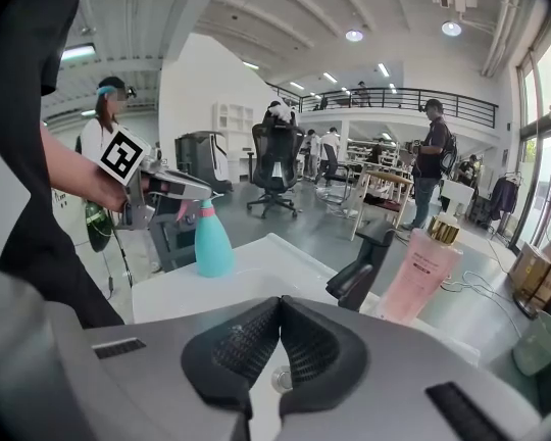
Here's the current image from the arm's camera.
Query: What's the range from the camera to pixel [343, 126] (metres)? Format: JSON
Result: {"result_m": 5.29}
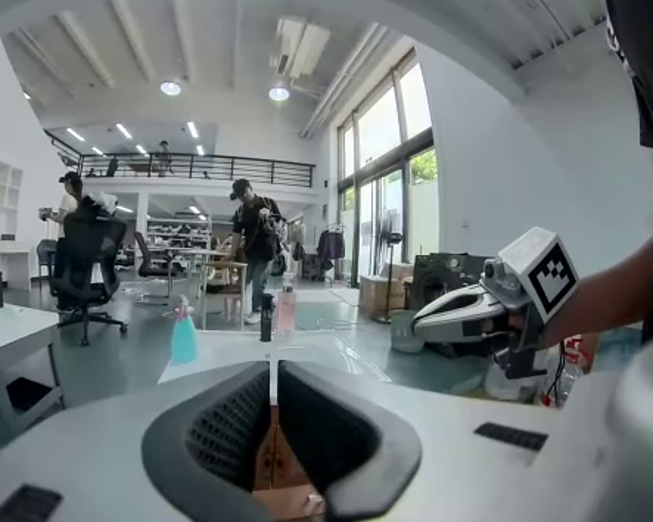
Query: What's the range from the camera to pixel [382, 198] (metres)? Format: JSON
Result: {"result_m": 4.78}
